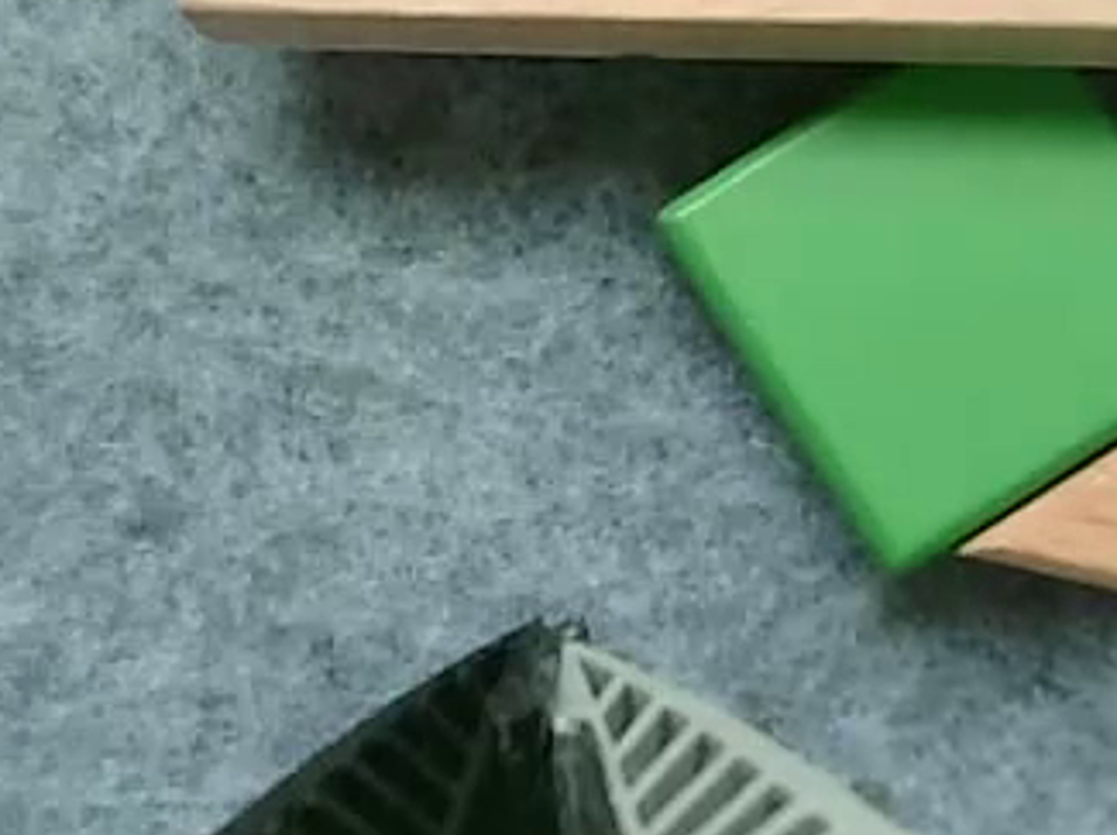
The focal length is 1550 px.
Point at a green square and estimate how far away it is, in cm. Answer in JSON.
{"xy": [960, 286], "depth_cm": 12.2}
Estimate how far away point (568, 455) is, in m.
0.134
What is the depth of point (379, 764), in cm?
11.1
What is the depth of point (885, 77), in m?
0.124
